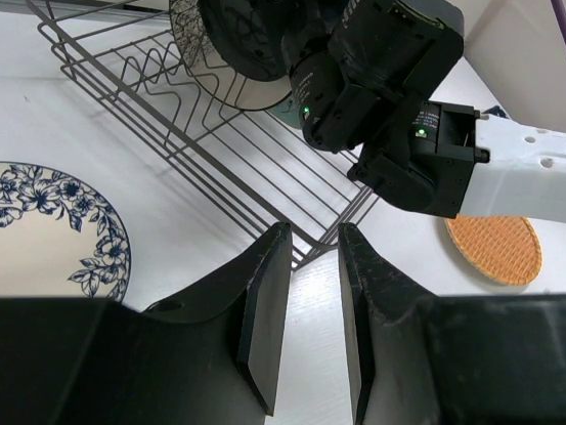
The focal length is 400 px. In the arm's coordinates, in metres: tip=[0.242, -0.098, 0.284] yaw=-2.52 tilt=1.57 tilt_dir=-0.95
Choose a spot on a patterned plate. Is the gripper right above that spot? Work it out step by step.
Patterned plate: at (62, 238)
Going straight down, the gripper lands at: (200, 390)
Error right in the image ≈ -0.154 m
Error up in the image ≈ 0.120 m
Image right, in the arm's axes = (cos(yaw), sin(yaw)) = (cos(-2.52), sin(-2.52)) = (-0.813, -0.582)
Image up, in the arm's axes = (-sin(yaw), cos(yaw)) = (0.582, -0.813)
Move = error right × image right + error up × image up = -0.154 × (-0.813, -0.582) + 0.120 × (0.582, -0.813) = (0.195, -0.008) m
Goal = tip + move = (0.242, -0.098) + (0.195, -0.008) = (0.437, -0.106) m
Length of the move = √(0.195² + (-0.008)²) = 0.195 m
Lined up (within 0.02 m)? 0.195 ≥ 0.02, so no
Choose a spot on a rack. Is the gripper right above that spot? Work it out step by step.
Rack: at (251, 164)
Going straight down, the gripper lands at: (200, 390)
Error right in the image ≈ 0.013 m
Error up in the image ≈ 0.267 m
Image right, in the arm's axes = (cos(yaw), sin(yaw)) = (cos(-2.52), sin(-2.52)) = (-0.813, -0.582)
Image up, in the arm's axes = (-sin(yaw), cos(yaw)) = (0.582, -0.813)
Move = error right × image right + error up × image up = 0.013 × (-0.813, -0.582) + 0.267 × (0.582, -0.813) = (0.145, -0.225) m
Goal = tip + move = (0.242, -0.098) + (0.145, -0.225) = (0.387, -0.323) m
Length of the move = √(0.145² + (-0.225)²) = 0.268 m
Lined up (within 0.02 m)? 0.268 ≥ 0.02, so no
